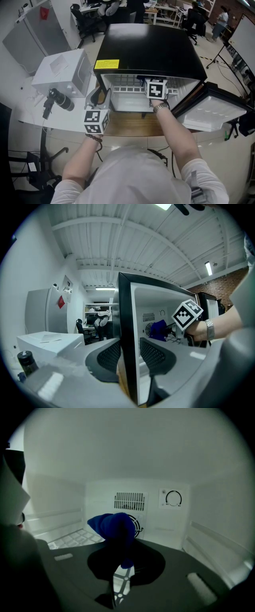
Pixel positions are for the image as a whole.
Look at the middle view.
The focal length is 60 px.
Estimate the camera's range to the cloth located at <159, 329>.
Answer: Around 25.6 centimeters.
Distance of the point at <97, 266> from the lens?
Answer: Around 172.9 centimeters.
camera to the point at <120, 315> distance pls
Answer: Around 9.4 centimeters.
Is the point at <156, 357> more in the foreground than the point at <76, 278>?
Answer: Yes.
